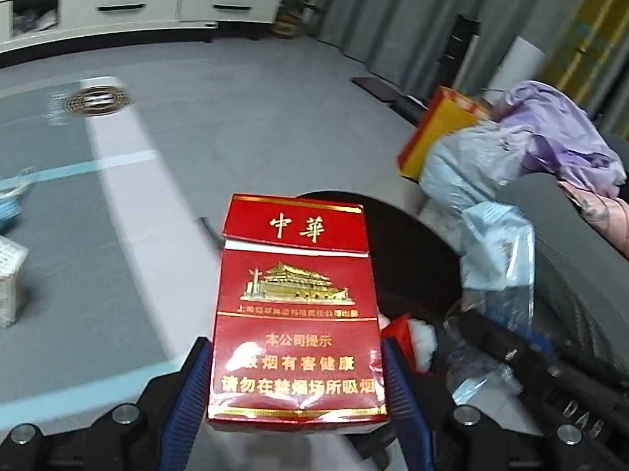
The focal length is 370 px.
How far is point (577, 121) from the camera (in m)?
0.854
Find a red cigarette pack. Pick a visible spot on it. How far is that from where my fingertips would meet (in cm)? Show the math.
Where the fingertips would meet: pixel (293, 348), depth ≈ 13.1 cm
Red cigarette pack: pixel (298, 305), depth ≈ 11.8 cm
Ahead = object depth - fingertip depth = 11.8 - 13.1 = -1.3 cm
Right of the fingertips ≈ 0.2 cm
Down from the fingertips ≈ -1.8 cm
Straight-line distance = √(ahead² + right² + down²) = √((-1.3)² + 0.2² + (-1.8)²) = 2.2 cm
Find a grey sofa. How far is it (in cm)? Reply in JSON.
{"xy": [606, 287], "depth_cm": 48.4}
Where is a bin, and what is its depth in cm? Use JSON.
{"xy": [404, 252], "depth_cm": 38.5}
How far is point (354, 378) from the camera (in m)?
0.106
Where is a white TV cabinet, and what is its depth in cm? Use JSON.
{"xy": [71, 21], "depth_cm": 117.0}
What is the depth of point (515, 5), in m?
1.236
